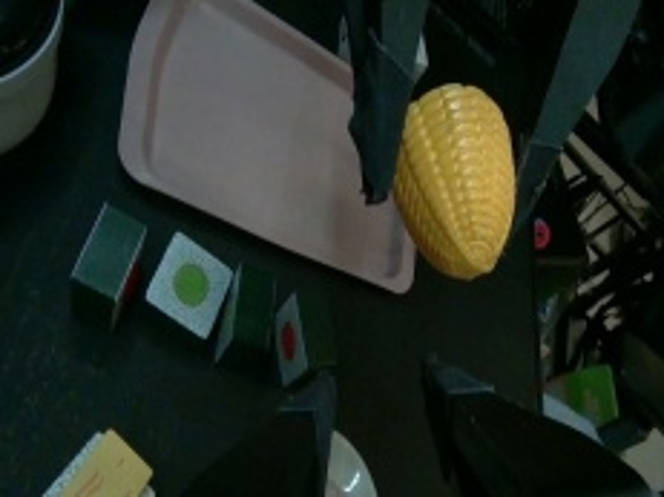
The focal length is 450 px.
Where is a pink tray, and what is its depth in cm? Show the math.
Pixel: (231, 113)
Edge pixels: (242, 225), (322, 50)
Span in the image = √((322 - 242)² + (225 - 50)²) = 192 px
Real span ≈ 14.6 cm
Depth = focal length · real span / span in the image = 450 · 14.6 / 192 = 34.2 cm
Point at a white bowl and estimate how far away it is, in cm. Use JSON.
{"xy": [27, 93], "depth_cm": 21.2}
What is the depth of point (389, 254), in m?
0.36
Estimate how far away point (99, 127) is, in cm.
26.4
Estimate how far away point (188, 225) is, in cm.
27.9
